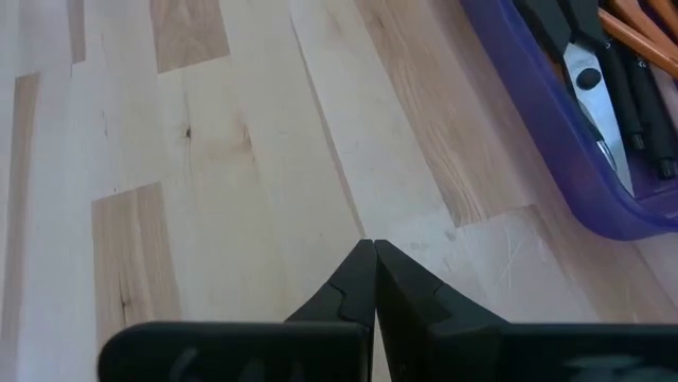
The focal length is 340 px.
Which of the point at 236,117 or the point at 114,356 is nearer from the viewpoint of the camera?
the point at 114,356

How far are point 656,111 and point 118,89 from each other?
11.95 inches

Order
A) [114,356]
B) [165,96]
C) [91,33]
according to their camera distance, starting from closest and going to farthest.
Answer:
1. [114,356]
2. [165,96]
3. [91,33]

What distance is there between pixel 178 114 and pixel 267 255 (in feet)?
0.335

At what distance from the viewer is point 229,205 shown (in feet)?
0.586

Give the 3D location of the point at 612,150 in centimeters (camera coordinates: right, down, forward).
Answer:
(13.6, -2.2, 17.0)

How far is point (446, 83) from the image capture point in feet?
0.663

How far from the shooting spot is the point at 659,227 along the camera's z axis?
0.146 m

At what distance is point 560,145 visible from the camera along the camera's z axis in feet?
0.528

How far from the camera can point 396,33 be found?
217 mm

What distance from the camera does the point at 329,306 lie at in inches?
2.52

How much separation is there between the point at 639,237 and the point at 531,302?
0.059 m

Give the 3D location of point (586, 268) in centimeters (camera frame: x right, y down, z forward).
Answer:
(11.7, 3.6, 16.1)

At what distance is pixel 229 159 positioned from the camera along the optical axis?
0.188 meters

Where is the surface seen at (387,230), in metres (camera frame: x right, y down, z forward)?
(0.024, 0.018, 0.171)

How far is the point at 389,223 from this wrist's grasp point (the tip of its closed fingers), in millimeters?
65

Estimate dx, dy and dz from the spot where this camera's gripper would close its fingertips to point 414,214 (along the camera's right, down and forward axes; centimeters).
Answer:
(2.7, -0.8, 6.4)

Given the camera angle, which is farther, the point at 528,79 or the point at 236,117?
the point at 236,117

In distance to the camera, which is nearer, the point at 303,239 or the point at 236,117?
the point at 303,239

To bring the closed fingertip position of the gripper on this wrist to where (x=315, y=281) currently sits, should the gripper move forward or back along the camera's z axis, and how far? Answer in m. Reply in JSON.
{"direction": "forward", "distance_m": 0.054}

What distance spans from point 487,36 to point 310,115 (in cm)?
11.3

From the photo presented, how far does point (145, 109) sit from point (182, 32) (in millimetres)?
61

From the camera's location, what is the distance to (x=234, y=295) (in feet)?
0.532

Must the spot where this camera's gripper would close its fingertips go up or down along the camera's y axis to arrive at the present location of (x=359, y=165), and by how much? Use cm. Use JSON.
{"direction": "up", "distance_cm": 3.4}

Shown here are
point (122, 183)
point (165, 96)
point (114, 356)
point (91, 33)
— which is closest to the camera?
point (114, 356)

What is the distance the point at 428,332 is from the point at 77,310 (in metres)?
0.177

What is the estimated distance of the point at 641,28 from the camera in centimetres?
19.0
